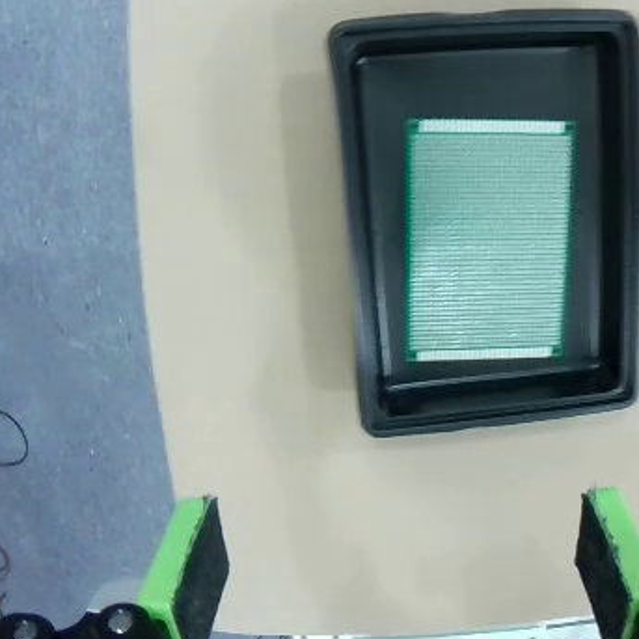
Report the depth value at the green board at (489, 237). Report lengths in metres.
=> 0.322m
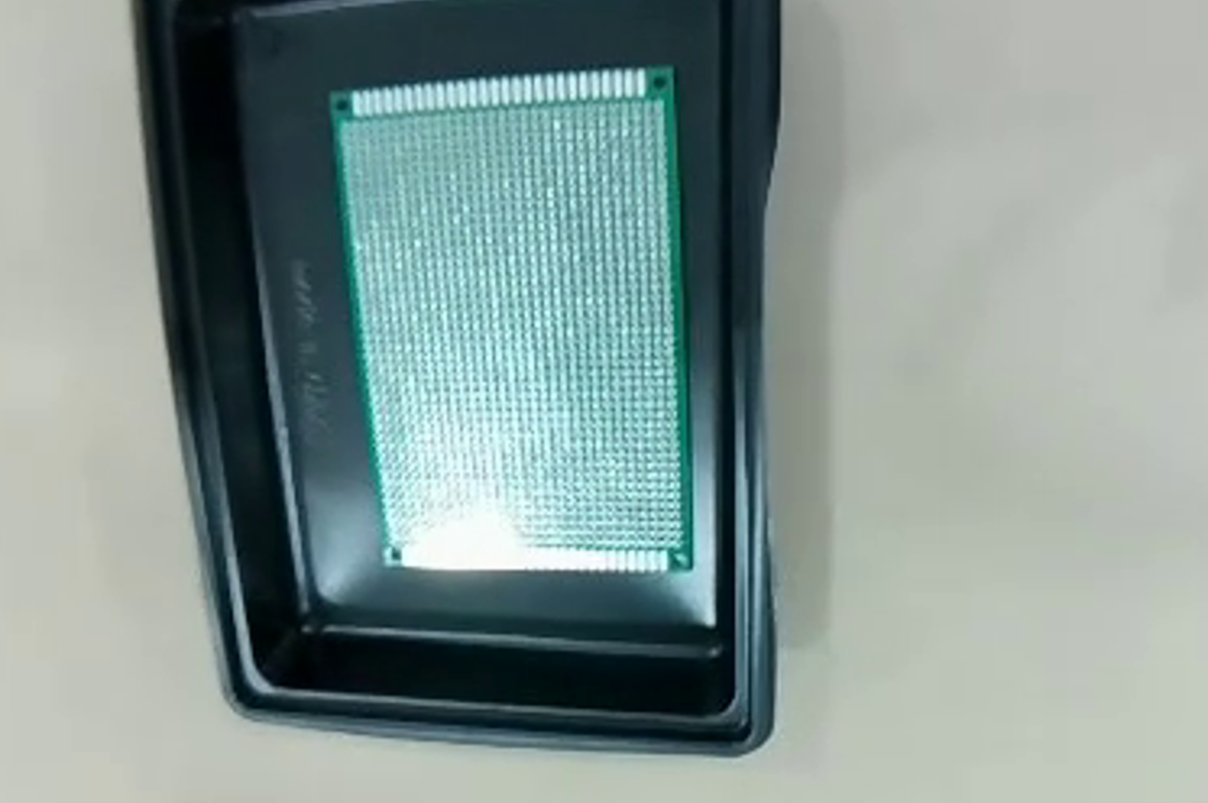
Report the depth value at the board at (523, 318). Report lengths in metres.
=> 0.266m
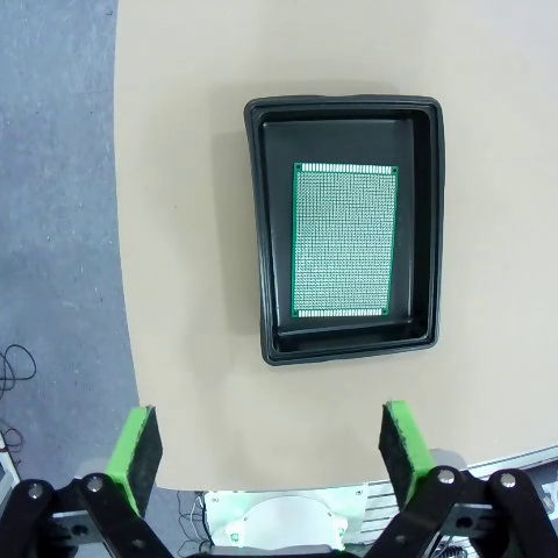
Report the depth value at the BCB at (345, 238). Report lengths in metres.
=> 0.315m
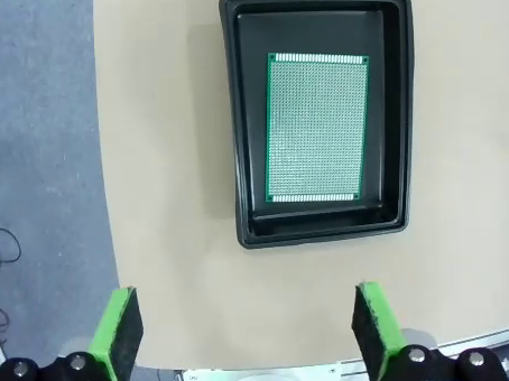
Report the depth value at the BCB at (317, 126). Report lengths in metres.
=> 0.313m
